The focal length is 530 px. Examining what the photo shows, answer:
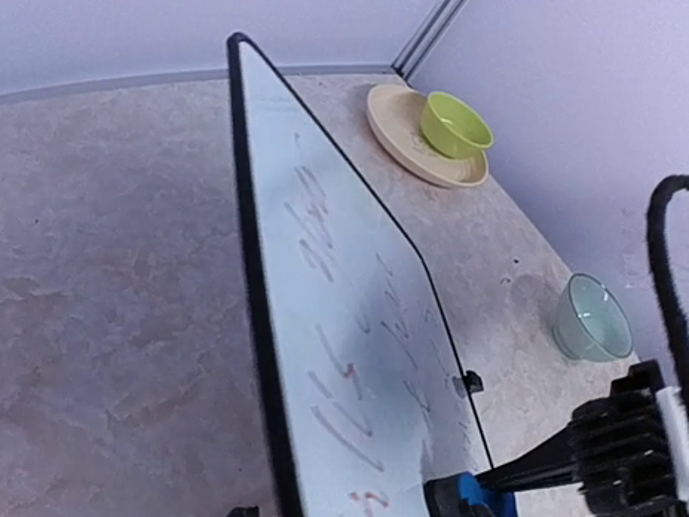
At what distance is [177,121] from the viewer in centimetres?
51.1

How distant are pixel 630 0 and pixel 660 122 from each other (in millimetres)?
185

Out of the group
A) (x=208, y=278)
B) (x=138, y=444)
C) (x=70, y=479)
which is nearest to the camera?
(x=70, y=479)

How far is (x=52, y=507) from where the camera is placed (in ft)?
0.839

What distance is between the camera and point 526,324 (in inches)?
23.38

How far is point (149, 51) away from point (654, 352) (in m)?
0.844

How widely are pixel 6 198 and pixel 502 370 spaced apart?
49.6cm

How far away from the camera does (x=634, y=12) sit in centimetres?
62.2

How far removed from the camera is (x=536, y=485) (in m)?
0.214

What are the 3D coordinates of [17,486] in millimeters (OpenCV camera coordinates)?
(-197, 135, 251)

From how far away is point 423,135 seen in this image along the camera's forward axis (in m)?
0.722

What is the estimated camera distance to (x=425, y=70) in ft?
2.945

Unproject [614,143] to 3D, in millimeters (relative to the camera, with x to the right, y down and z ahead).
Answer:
(405, -175, 707)

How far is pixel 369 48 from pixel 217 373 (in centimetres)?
63.1

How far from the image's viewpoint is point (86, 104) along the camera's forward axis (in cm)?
46.3

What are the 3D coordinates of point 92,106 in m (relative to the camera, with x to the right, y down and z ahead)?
(-0.250, -0.152, 0.466)

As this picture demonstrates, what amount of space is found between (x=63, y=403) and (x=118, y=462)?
0.173 ft

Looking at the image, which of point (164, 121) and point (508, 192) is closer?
point (164, 121)

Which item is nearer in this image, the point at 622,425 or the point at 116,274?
the point at 622,425

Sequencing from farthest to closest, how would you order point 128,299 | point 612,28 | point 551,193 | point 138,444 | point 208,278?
point 551,193, point 612,28, point 208,278, point 128,299, point 138,444

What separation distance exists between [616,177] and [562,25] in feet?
0.815

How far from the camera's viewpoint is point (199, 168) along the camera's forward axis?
48.7 cm

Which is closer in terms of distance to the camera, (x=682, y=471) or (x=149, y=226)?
(x=682, y=471)
